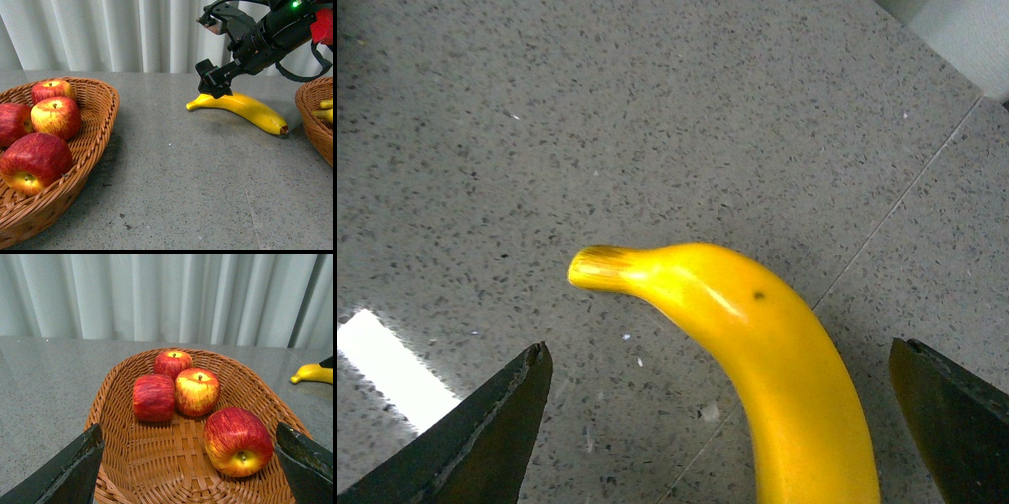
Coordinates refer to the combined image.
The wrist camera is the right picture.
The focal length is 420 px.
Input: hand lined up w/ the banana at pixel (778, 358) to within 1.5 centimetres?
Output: No.
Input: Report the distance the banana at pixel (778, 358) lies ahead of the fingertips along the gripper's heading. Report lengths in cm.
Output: 2.3 centimetres.
